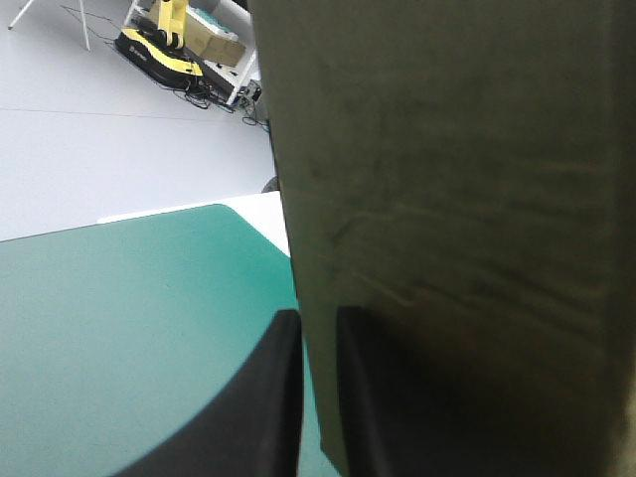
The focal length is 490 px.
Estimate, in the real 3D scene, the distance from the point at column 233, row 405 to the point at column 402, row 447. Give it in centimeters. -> approx. 2.7 centimeters
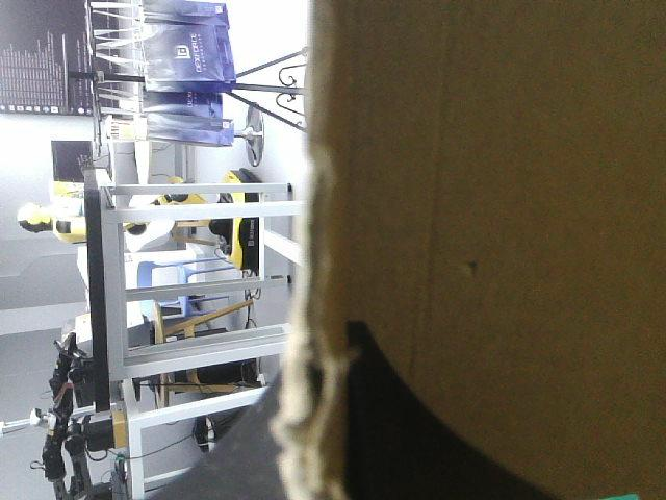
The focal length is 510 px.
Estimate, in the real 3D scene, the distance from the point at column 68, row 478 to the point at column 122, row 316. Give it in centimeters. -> approx. 84.5 centimeters
